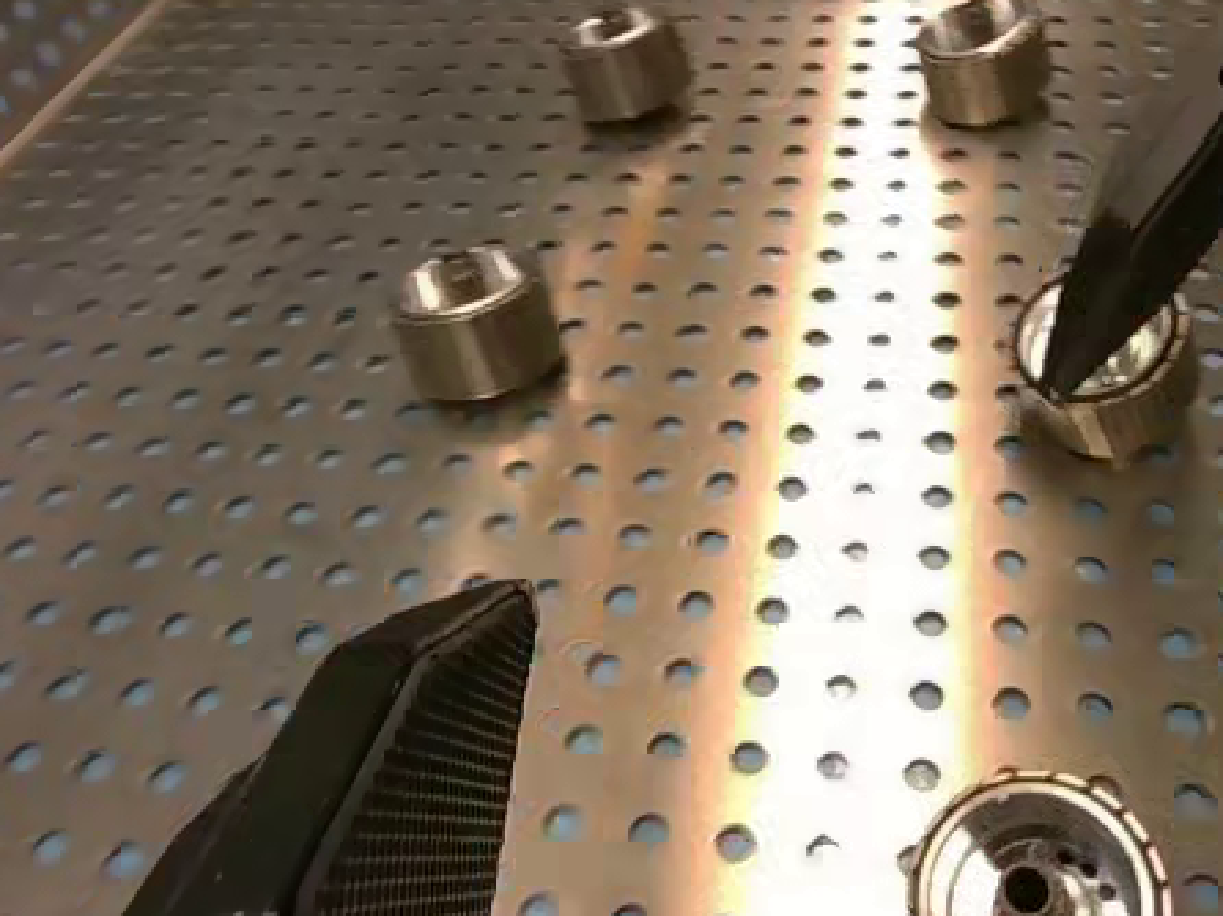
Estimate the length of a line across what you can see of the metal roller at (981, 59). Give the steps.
True size: about 3.5 cm
Edges: (924, 71), (1045, 47)
Size in the image = sqrt((1045 - 924)^2 + (71 - 47)^2) = 123 px
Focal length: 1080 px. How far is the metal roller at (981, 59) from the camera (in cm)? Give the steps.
Depth = focal length * true size / size in the image = 1080 * 3.5 / 123 = 30.7 cm
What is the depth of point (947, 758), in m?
0.195
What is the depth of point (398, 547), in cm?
23.6
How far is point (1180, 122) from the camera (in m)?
0.188
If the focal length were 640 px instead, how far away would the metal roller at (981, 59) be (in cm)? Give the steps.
Depth = focal length * true size / size in the image = 640 * 3.5 / 123 = 18.2 cm
